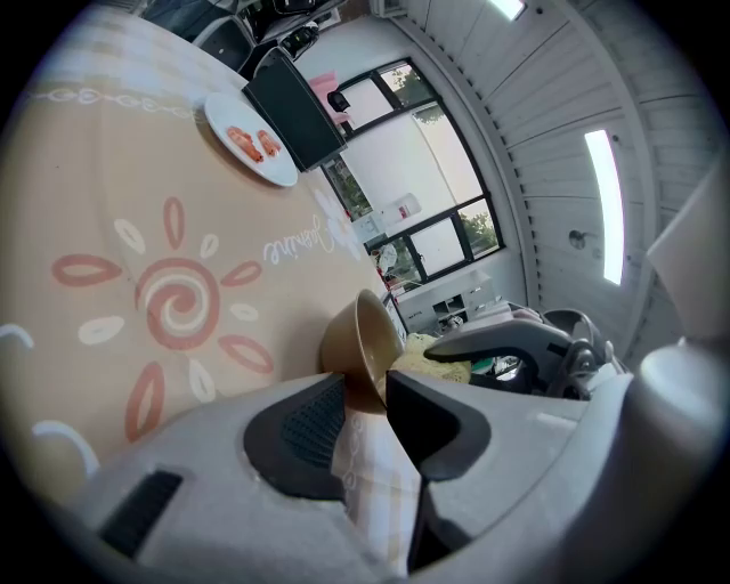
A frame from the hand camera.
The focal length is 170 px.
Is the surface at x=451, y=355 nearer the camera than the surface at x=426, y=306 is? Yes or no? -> Yes.
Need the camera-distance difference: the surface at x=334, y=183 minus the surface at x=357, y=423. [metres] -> 2.37
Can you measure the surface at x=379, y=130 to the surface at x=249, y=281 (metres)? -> 3.18
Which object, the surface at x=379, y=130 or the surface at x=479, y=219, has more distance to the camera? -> surface at x=479, y=219
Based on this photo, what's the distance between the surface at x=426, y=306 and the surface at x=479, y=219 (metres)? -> 1.76
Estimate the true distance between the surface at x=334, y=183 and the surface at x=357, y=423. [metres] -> 3.02
